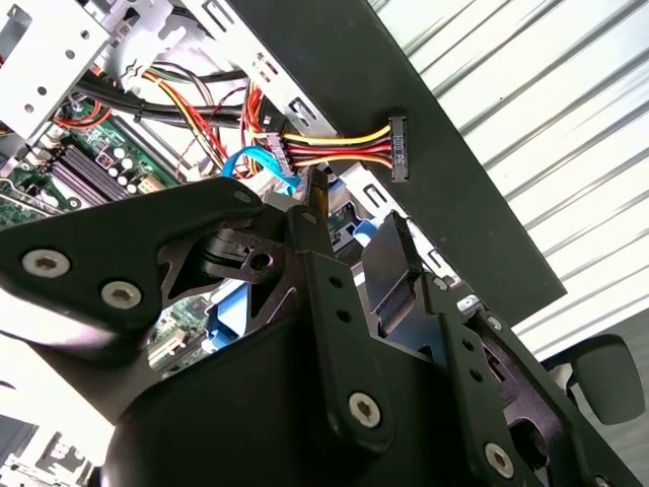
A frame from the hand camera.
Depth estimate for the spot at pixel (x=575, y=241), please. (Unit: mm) 386 millimetres
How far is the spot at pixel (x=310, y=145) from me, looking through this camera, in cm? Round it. 16 centimetres
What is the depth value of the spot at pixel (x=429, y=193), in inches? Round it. 7 inches
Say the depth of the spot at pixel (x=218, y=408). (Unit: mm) 61 millimetres
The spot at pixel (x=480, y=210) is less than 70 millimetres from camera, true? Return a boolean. False
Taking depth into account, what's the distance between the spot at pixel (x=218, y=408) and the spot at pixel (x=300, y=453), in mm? 14 millimetres
